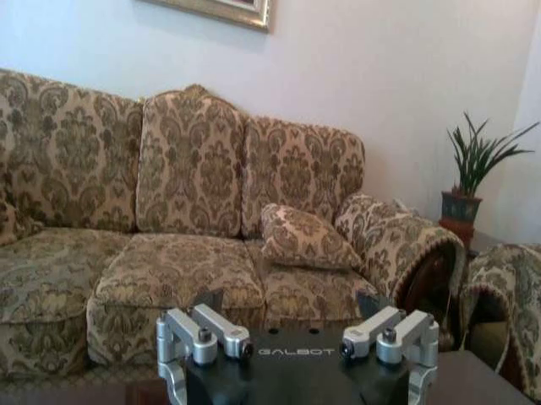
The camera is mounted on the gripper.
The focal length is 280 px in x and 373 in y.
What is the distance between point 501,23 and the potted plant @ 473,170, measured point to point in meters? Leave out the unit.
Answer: 1.0
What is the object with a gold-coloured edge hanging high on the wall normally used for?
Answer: It is a frame used to display a picture on a wall.
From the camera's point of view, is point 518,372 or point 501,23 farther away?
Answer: point 501,23
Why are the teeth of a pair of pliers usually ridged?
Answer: The ridges help the jaws grip objects without slipping.
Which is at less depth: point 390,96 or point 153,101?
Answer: point 153,101
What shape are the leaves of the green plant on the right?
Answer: Long, narrow and pointed
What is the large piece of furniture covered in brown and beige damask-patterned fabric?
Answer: A sofa
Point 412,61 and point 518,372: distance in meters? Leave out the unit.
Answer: 1.6
